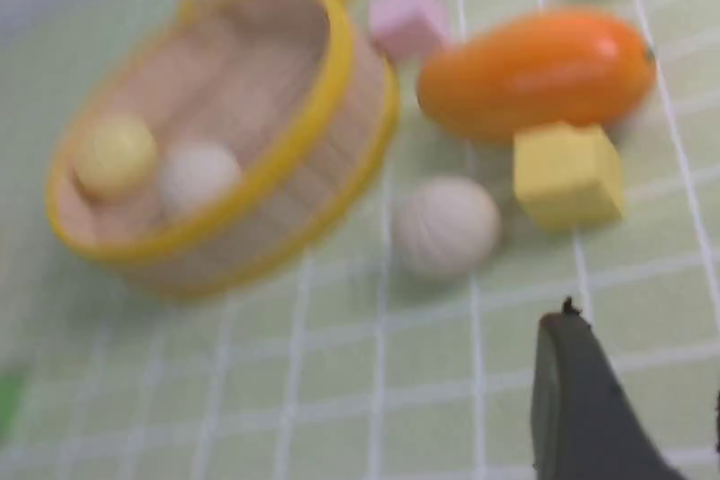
Before I do anything, I need to know how wide the yellow bun seen at x=113, y=166 is.
0.055 m
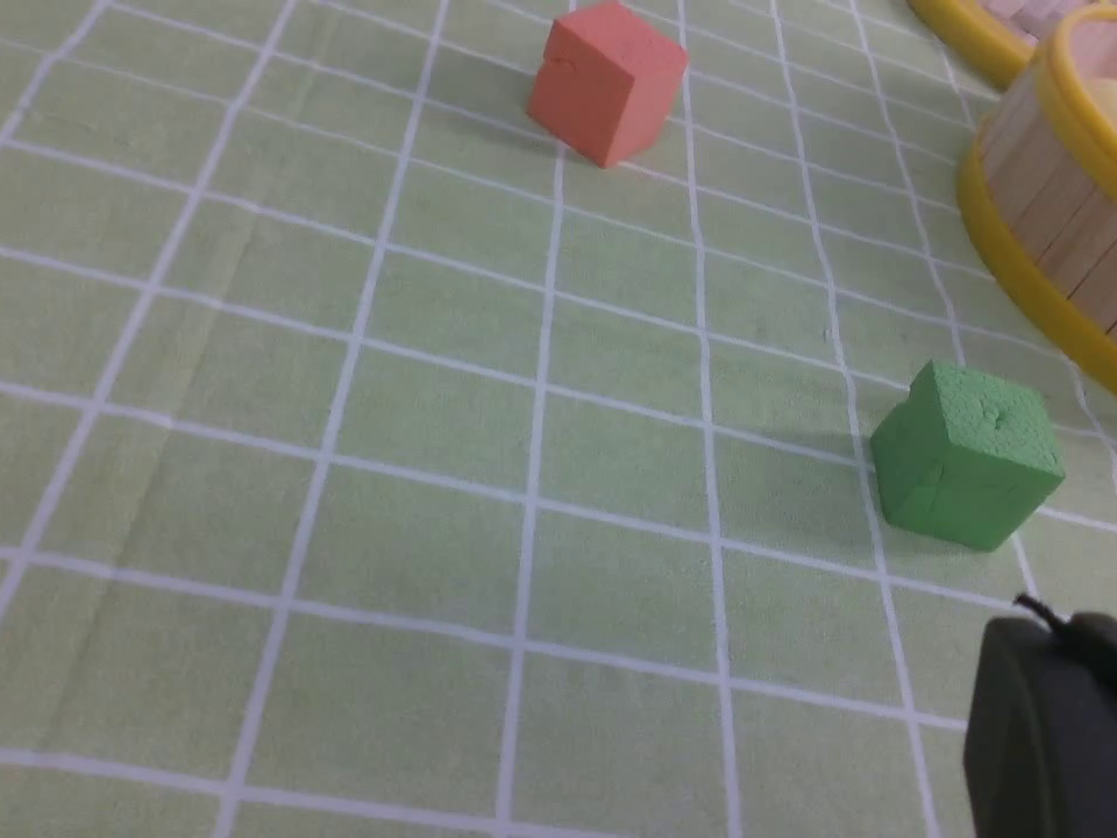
Before I do anything, I need to know how wide the green cube seen at x=968, y=467 is.
0.051 m
